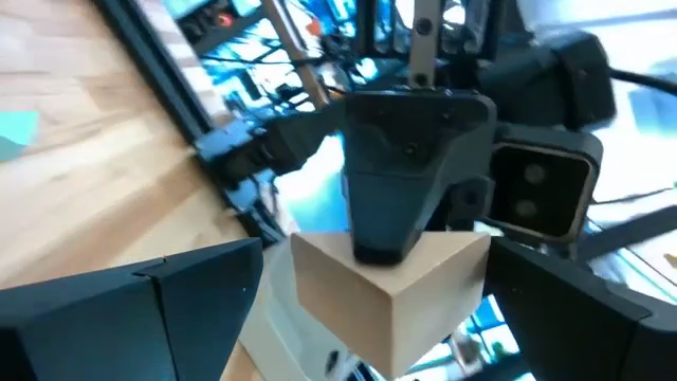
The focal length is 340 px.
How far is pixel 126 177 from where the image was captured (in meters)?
0.38

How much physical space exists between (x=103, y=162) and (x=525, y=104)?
0.39 metres

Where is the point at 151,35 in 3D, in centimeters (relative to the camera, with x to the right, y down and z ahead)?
(-28.2, -23.6, 50.4)

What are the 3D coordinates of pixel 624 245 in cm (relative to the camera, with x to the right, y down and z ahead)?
(42.6, 7.7, 51.0)

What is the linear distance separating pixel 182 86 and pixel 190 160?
4.88 inches

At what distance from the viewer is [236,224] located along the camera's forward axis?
21.12 inches

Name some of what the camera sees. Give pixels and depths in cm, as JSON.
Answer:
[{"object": "tan block", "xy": [381, 290], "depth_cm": 8.3}]

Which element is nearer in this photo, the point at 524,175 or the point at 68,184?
the point at 524,175

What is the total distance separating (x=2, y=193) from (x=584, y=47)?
16.06 inches

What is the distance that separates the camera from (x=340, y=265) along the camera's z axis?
9.3cm

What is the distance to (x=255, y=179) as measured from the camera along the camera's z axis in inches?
22.76

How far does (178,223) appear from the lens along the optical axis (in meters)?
0.42

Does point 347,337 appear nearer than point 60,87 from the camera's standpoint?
Yes

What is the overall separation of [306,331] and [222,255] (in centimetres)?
51.5

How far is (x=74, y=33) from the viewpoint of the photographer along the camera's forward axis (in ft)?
1.29

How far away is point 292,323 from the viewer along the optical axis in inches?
21.63

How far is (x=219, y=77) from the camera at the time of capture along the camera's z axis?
227.8 centimetres

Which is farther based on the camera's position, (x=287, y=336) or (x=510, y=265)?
(x=287, y=336)
